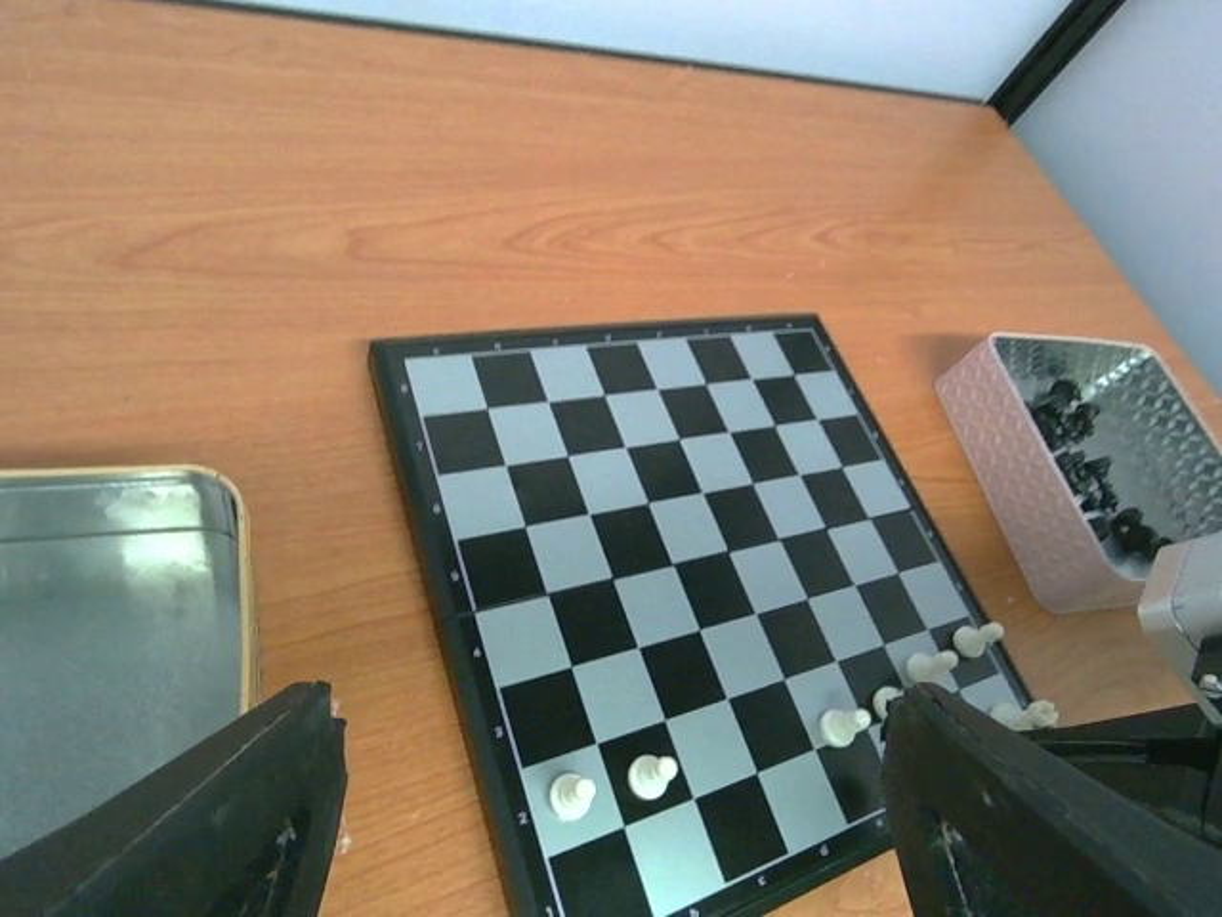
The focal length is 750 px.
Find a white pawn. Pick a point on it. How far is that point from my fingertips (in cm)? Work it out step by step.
Where the fingertips would meet: pixel (615, 734), depth ≈ 9.5 cm
White pawn: pixel (569, 793), depth ≈ 27.5 cm
Ahead = object depth - fingertip depth = 27.5 - 9.5 = 18.0 cm
Right of the fingertips ≈ -1.4 cm
Down from the fingertips ≈ 8.8 cm
Straight-line distance = √(ahead² + right² + down²) = √(18.0² + (-1.4)² + 8.8²) = 20.1 cm
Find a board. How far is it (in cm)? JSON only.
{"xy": [680, 549], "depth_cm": 35.4}
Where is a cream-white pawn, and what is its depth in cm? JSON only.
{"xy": [969, 640], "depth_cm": 37.6}
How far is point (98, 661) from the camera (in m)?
0.263
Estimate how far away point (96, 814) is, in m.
0.063
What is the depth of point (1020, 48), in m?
0.779
